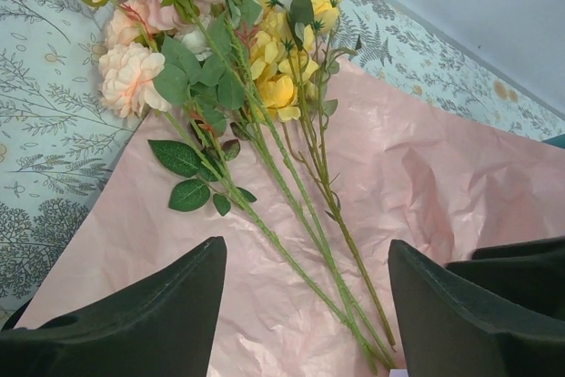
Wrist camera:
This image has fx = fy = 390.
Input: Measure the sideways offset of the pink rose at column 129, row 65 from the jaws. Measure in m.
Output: left by 0.154 meters
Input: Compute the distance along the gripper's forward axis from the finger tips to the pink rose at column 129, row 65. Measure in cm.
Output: approximately 21.4 centimeters
